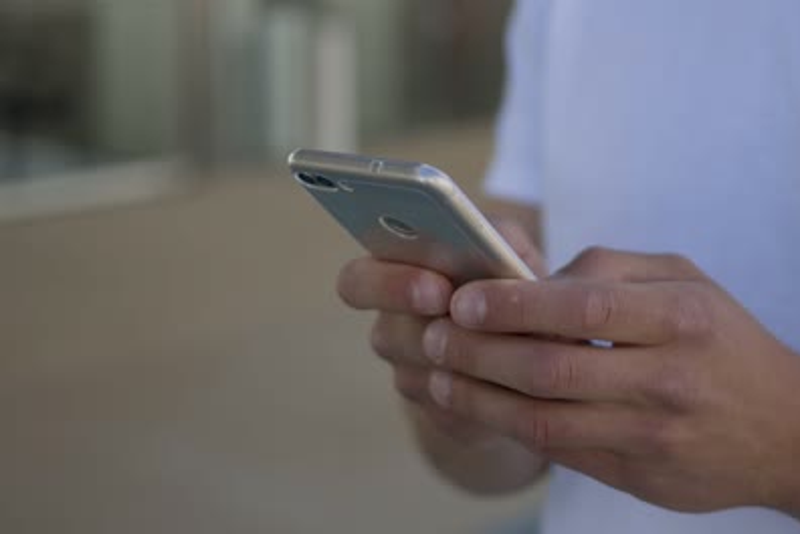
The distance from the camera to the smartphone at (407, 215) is 0.769 m.
